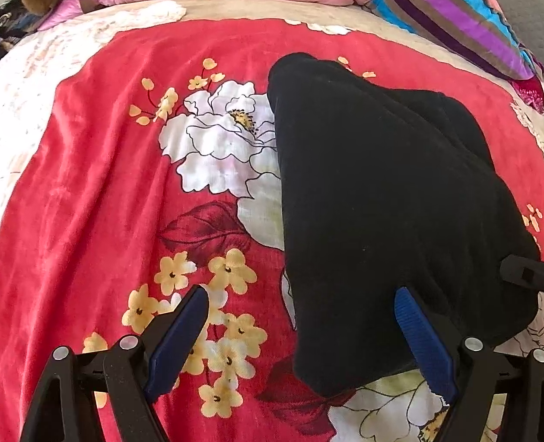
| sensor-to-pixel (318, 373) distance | 100 millimeters |
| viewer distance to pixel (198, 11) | 426 millimeters |
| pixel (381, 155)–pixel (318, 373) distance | 115 millimeters |
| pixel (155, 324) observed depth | 83 millimeters |
